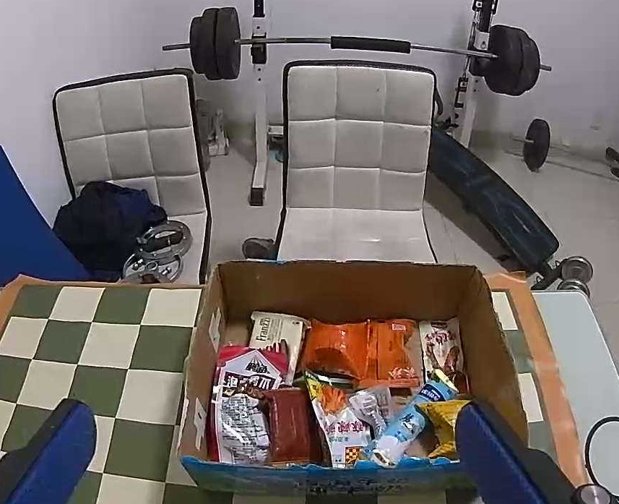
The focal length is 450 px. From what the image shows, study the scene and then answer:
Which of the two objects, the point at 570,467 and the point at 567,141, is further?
the point at 567,141

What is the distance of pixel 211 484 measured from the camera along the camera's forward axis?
401mm

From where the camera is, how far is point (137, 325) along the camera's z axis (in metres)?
0.59

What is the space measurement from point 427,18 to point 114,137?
1.63 metres

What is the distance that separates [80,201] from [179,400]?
790mm

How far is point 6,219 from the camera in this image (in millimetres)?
767

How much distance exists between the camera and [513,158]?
7.794 feet

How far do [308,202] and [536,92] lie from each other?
1775 mm

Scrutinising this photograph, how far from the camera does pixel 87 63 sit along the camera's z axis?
119.8 cm

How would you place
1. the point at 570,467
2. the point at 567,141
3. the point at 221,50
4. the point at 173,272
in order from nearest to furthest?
the point at 570,467
the point at 173,272
the point at 221,50
the point at 567,141

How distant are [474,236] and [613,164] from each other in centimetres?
144.9

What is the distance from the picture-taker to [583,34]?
6.249 ft

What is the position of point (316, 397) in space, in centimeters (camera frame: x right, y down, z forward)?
(1.0, 16.6, 49.0)

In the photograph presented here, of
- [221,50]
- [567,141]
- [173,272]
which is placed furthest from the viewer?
[567,141]

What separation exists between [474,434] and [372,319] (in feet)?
1.62

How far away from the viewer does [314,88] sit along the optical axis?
1.07 meters

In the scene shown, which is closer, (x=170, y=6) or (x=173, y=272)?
(x=173, y=272)

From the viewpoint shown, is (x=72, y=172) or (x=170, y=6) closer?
(x=72, y=172)

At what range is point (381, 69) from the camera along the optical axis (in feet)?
3.45

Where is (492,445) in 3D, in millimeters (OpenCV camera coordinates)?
(45, 45, 93)

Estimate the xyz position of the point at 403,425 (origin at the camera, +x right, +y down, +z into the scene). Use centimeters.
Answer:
(10.6, 18.8, 45.4)

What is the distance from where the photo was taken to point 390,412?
48.8 centimetres

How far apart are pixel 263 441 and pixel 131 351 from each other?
0.777 ft
